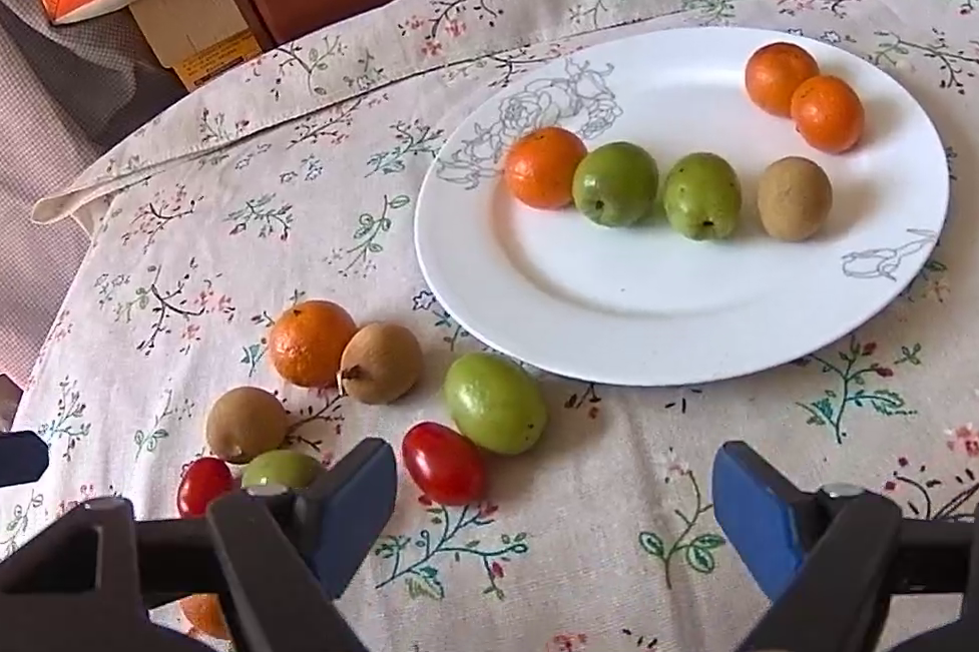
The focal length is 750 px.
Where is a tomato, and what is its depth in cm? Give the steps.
Position in the image: (444, 463)
Edge pixels: (443, 426), (443, 505)
Size in the image = 505 - 426 = 79 px
Actual size: about 2.4 cm
Distance = focal length * actual size / size in the image = 750 * 2.4 / 79 = 22.8 cm
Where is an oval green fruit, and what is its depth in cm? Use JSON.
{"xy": [494, 403], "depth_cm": 21.5}
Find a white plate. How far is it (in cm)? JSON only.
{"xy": [662, 328], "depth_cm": 23.2}
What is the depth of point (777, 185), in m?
0.24
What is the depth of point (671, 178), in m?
0.25
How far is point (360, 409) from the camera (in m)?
0.26
